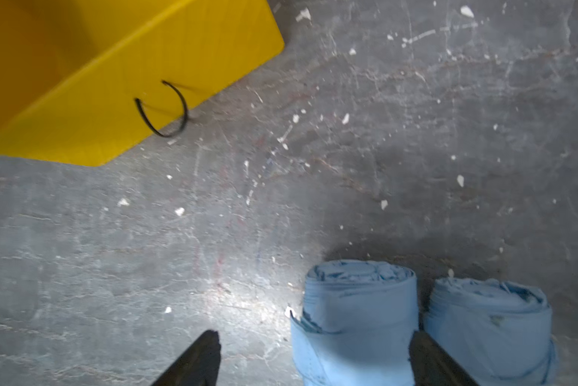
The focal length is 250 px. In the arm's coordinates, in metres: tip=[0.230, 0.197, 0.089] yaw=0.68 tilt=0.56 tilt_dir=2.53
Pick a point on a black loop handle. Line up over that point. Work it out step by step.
Black loop handle: at (185, 117)
Spot straight below the gripper: (331, 308)
Error right in the image ~ -0.119 m
Error up in the image ~ 0.115 m
Image right, in the arm's axes = (cos(yaw), sin(yaw)) = (cos(0.68), sin(0.68)) = (0.778, 0.629)
Image up, in the arm's axes = (-sin(yaw), cos(yaw)) = (-0.629, 0.778)
Move = error right * image right + error up * image up = -0.119 * (0.778, 0.629) + 0.115 * (-0.629, 0.778) = (-0.165, 0.015) m
Target = tip + move = (0.230, 0.197) + (-0.165, 0.015) = (0.065, 0.212) m
Length of the move = sqrt((-0.165)**2 + 0.015**2) = 0.166 m
Lined up to begin with (within 0.02 m)? 0.166 >= 0.02, so no
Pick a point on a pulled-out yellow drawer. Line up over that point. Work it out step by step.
Pulled-out yellow drawer: at (80, 40)
Spot straight below the gripper: (331, 308)
Error right in the image ~ -0.225 m
Error up in the image ~ 0.185 m
Image right, in the arm's axes = (cos(yaw), sin(yaw)) = (cos(0.68), sin(0.68)) = (0.778, 0.629)
Image up, in the arm's axes = (-sin(yaw), cos(yaw)) = (-0.629, 0.778)
Move = error right * image right + error up * image up = -0.225 * (0.778, 0.629) + 0.185 * (-0.629, 0.778) = (-0.291, 0.002) m
Target = tip + move = (0.230, 0.197) + (-0.291, 0.002) = (-0.061, 0.199) m
Length of the move = sqrt((-0.291)**2 + 0.002**2) = 0.291 m
Lined up to begin with (within 0.02 m)? 0.291 >= 0.02, so no
